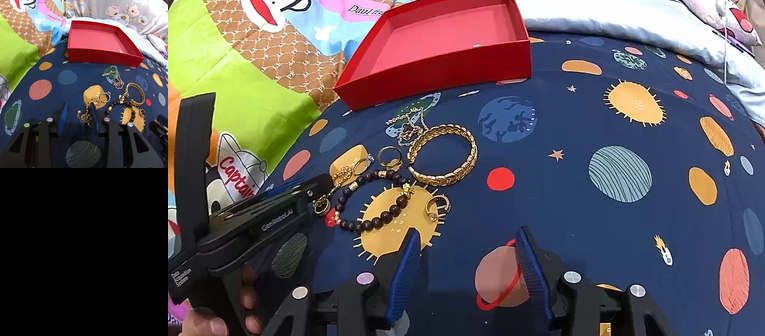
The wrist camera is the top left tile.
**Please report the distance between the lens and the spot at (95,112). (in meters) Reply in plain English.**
0.095 m, roughly.

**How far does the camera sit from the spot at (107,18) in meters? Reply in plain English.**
Estimated at 0.791 m.

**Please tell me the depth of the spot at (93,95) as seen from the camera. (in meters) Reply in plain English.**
It's 0.145 m away.

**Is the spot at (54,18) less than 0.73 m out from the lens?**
yep

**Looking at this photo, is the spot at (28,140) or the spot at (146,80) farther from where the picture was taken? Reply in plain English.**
The spot at (146,80) lies farther out.

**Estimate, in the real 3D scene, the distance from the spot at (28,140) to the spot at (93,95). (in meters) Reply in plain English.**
Best guess: 0.124 m.

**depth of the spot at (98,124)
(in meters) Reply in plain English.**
I'd estimate 0.073 m.

